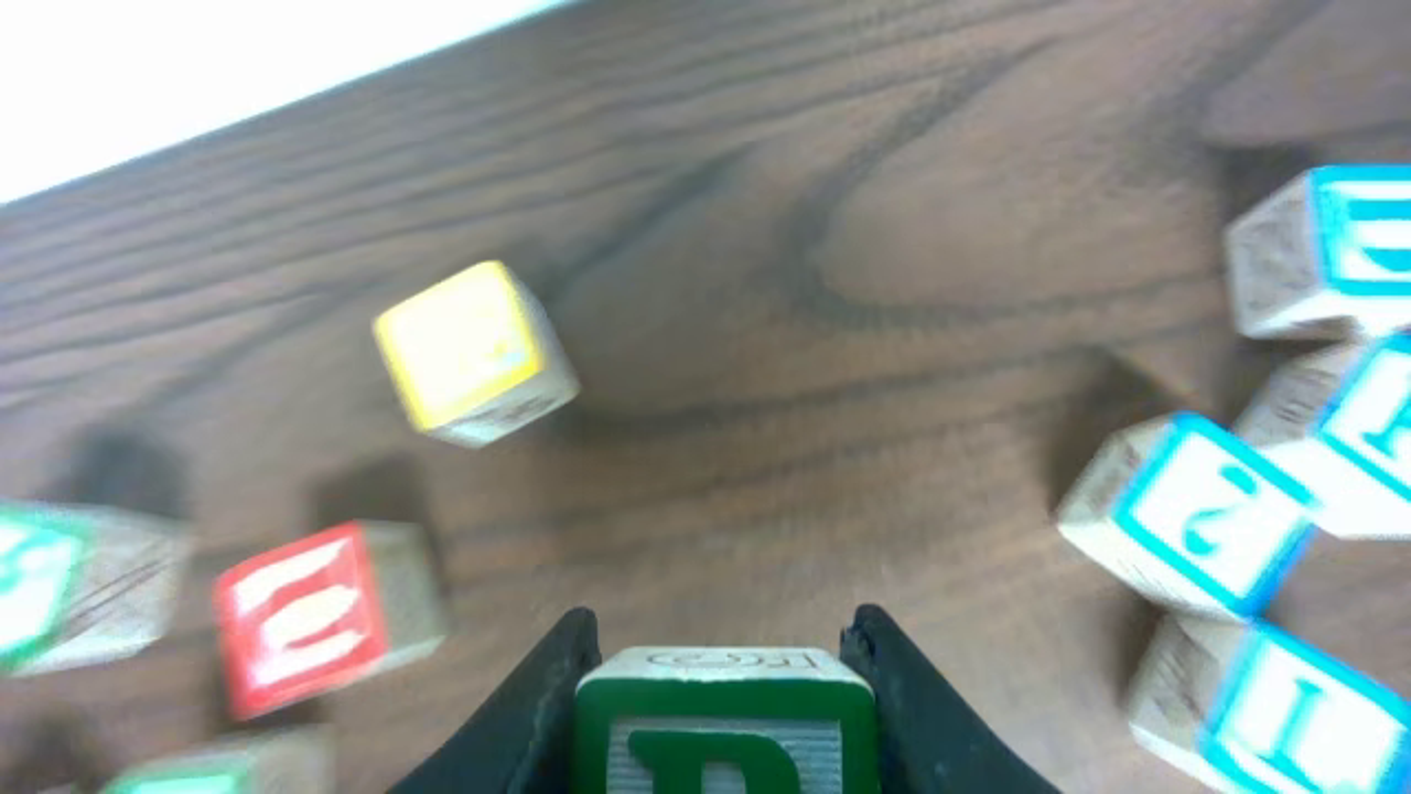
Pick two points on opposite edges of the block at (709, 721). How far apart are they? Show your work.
True size ~ 2.9 cm
Edges: (576, 721), (874, 721)
Apparent size = 874 - 576 = 298 px
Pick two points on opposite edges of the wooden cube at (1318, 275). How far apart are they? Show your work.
True size ~ 3.8 cm
Edges: (1318, 168), (1318, 336)
Apparent size = 336 - 168 = 168 px
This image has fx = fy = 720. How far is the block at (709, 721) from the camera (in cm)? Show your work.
Distance = focal length * true size / apparent size = 720 * 2.9 / 298 = 7.0 cm
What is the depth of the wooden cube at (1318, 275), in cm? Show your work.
Distance = focal length * true size / apparent size = 720 * 3.8 / 168 = 16.3 cm
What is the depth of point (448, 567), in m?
0.179
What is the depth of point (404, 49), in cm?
21.0
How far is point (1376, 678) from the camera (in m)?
0.159
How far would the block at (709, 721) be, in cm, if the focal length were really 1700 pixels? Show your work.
Distance = focal length * true size / apparent size = 1700 * 2.9 / 298 = 16.5 cm
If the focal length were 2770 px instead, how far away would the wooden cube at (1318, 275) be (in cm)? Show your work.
Distance = focal length * true size / apparent size = 2770 * 3.8 / 168 = 62.7 cm
